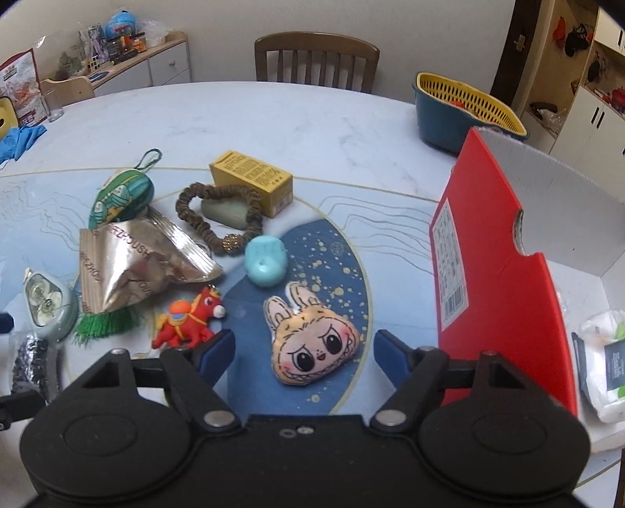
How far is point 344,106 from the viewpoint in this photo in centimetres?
41.0

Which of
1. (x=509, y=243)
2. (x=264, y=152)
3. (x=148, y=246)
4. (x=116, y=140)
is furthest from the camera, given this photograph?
(x=116, y=140)

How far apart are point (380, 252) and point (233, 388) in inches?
6.02

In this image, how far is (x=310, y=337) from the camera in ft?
0.51

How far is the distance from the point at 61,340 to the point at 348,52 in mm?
1120

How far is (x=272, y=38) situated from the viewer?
801mm

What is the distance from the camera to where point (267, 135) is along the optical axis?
1.112 feet

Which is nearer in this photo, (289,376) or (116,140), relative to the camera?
(289,376)

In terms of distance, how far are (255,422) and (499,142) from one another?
231mm

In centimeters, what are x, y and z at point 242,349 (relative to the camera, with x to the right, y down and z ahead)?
(-4.1, 5.3, 17.9)

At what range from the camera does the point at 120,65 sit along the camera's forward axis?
0.62m

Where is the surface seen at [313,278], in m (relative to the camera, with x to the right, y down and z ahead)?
(0.005, 0.008, 0.216)

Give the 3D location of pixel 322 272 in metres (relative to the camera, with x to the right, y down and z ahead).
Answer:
(0.011, 0.005, 0.219)

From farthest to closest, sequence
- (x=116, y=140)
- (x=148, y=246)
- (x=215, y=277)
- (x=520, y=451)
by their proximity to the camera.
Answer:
(x=116, y=140), (x=215, y=277), (x=148, y=246), (x=520, y=451)

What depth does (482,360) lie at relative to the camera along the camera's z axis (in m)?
0.08

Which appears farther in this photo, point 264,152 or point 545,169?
point 264,152

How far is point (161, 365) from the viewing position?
81mm

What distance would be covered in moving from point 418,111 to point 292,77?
0.85 m

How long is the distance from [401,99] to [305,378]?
1223mm

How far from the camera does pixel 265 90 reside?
0.44 metres

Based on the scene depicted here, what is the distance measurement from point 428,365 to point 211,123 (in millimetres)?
401

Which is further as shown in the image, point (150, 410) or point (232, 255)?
point (232, 255)

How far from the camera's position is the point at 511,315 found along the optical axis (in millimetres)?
108
